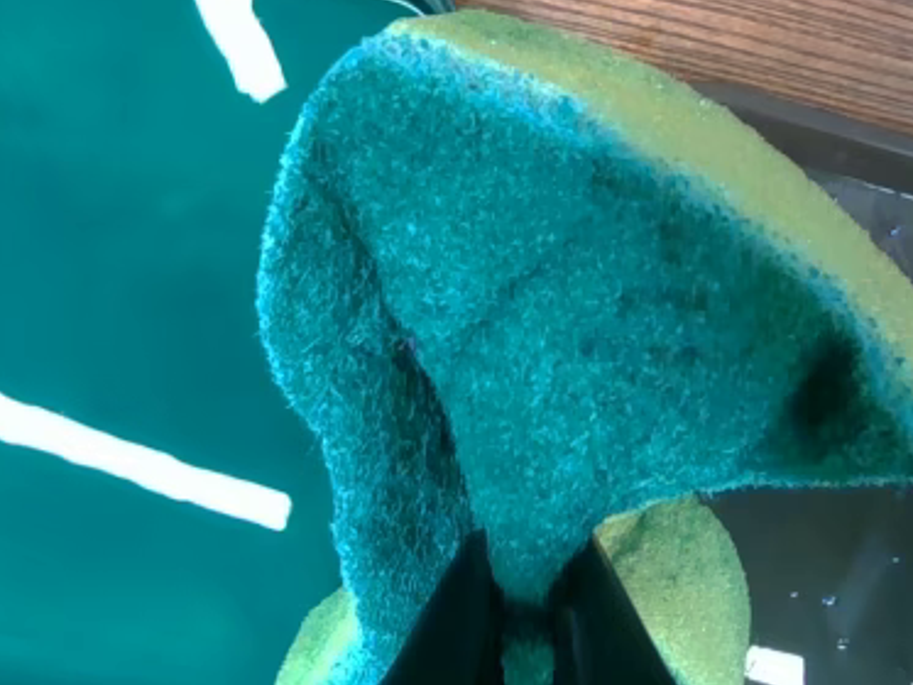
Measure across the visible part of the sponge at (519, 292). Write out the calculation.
True span ≈ 5.3 cm
Edge pixels: (408, 21), (611, 514)
Apparent span = √((611 − 408)² + (514 − 21)²) = 533 px
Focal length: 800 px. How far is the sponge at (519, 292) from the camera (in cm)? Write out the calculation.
Distance from the camera = focal length × true span ÷ apparent span = 800 × 5.3 ÷ 533 = 8.0 cm
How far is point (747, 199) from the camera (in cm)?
7.4
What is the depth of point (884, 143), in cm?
20.6
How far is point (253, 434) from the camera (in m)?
0.24
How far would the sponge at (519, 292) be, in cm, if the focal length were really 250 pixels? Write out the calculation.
Distance from the camera = focal length × true span ÷ apparent span = 250 × 5.3 ÷ 533 = 2.5 cm
